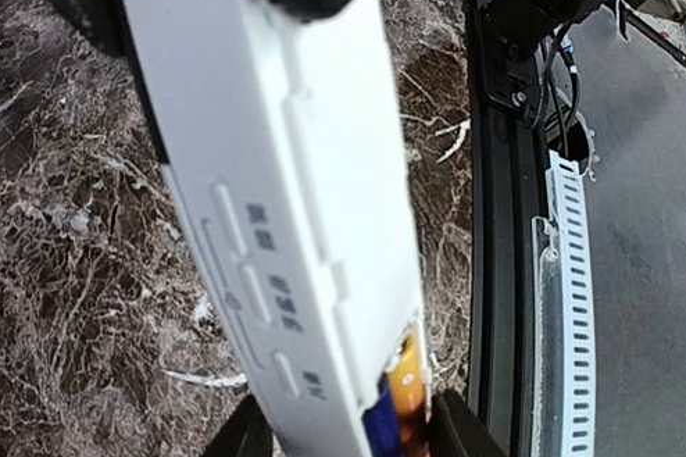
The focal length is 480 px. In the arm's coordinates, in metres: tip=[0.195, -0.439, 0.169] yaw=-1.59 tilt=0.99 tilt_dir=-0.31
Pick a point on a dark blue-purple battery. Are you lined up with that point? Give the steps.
Dark blue-purple battery: pixel (381, 421)
Spot straight below the gripper: (351, 412)
Gap right in the picture ~ -0.006 m (as if seen from straight overhead; perspective puts the point's pixel right of the landing spot)
Gap up in the picture ~ -0.001 m
Picture right, in the arm's axes = (cos(yaw), sin(yaw)) = (cos(-1.59), sin(-1.59)) = (-0.019, -1.000)
Picture up, in the arm's axes = (-sin(yaw), cos(yaw)) = (1.000, -0.019)
Move = gap right * picture right + gap up * picture up = -0.006 * (-0.019, -1.000) + (-0.001) * (1.000, -0.019) = (-0.001, 0.006) m
Goal = tip + move = (0.195, -0.439) + (-0.001, 0.006) = (0.194, -0.433) m
Distance to move = sqrt((-0.001)**2 + 0.006**2) = 0.006 m
Lined up (within 0.02 m)? 0.006 < 0.02, so yes
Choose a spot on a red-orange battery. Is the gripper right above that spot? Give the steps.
Red-orange battery: pixel (404, 379)
Spot straight below the gripper: (351, 412)
Gap right in the picture ~ 0.001 m
Gap up in the picture ~ 0.006 m
Picture right, in the arm's axes = (cos(yaw), sin(yaw)) = (cos(-1.59), sin(-1.59)) = (-0.019, -1.000)
Picture up, in the arm's axes = (-sin(yaw), cos(yaw)) = (1.000, -0.019)
Move = gap right * picture right + gap up * picture up = 0.001 * (-0.019, -1.000) + 0.006 * (1.000, -0.019) = (0.006, -0.001) m
Goal = tip + move = (0.195, -0.439) + (0.006, -0.001) = (0.201, -0.440) m
Distance to move = sqrt(0.006**2 + (-0.001)**2) = 0.006 m
Lined up (within 0.02 m)? 0.006 < 0.02, so yes
